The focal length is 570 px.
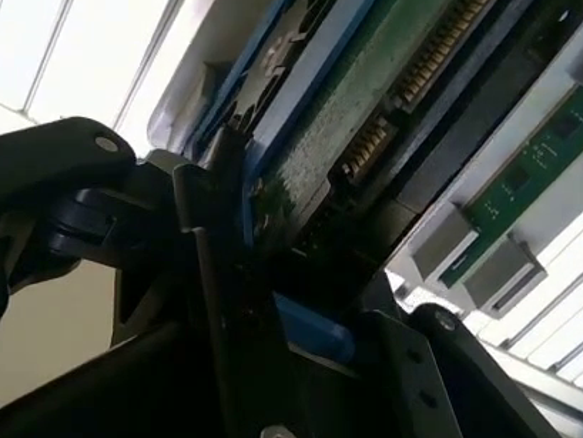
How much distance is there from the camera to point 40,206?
0.299 ft

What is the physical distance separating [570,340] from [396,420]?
308 millimetres

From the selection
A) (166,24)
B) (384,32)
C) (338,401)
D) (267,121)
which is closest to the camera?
(338,401)

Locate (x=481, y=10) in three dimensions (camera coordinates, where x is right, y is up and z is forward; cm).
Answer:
(3.3, 3.7, 10.1)

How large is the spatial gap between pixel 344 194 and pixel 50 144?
0.187 feet

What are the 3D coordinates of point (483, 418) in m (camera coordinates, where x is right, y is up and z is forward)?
(0.034, -0.035, 0.103)

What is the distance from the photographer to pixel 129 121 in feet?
0.86

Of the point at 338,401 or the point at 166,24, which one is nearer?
the point at 338,401

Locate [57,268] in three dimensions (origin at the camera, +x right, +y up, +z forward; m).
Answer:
(-0.042, -0.009, 0.099)

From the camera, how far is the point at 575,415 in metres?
0.39

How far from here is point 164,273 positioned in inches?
4.04

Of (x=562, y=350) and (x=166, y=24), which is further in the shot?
(x=562, y=350)

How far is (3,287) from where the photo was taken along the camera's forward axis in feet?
0.23

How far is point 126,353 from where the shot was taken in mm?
78

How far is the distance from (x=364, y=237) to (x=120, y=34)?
17.5 centimetres

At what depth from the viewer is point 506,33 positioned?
10.2 centimetres

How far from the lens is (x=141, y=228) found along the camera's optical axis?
0.11 metres

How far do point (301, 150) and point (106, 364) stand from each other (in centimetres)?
6.9

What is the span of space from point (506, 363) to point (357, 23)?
0.951 feet

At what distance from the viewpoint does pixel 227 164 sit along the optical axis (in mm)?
142

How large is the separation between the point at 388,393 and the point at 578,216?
0.24m

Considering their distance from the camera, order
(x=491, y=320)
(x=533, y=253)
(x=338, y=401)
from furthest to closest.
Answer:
(x=491, y=320) → (x=533, y=253) → (x=338, y=401)

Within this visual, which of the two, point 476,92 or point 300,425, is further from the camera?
point 476,92
